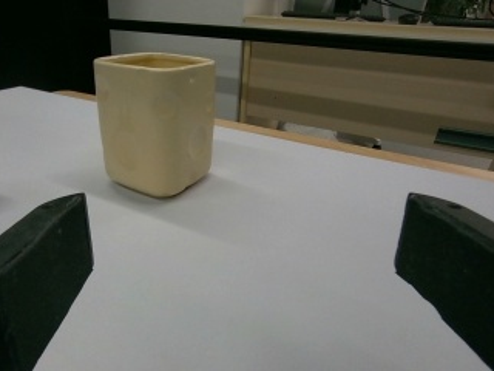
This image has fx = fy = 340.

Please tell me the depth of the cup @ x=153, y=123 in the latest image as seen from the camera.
9.9 inches

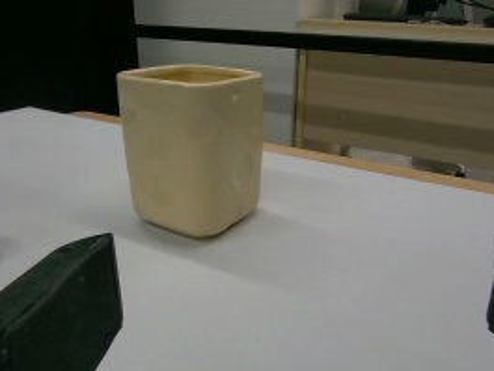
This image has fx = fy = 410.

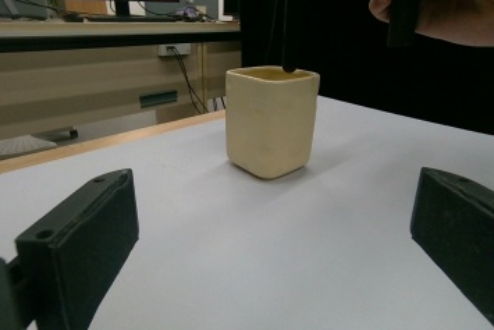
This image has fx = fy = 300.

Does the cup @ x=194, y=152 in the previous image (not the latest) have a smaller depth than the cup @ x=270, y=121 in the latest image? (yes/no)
Yes

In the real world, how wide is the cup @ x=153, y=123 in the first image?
3.8 inches

